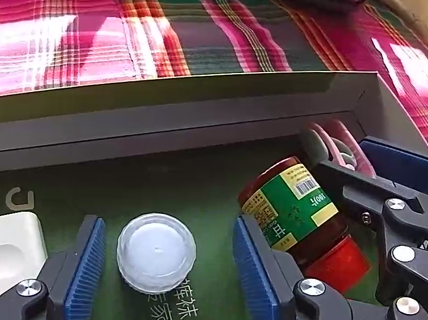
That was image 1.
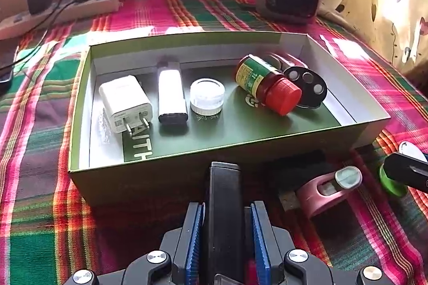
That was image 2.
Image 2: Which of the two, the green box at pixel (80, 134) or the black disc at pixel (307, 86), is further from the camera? The black disc is deeper.
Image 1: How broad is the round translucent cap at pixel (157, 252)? My estimate is 2.8 cm.
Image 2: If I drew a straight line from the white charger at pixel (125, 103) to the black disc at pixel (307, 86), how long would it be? Around 15.9 cm, point to point.
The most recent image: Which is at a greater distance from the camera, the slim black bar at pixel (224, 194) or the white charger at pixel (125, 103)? The white charger.
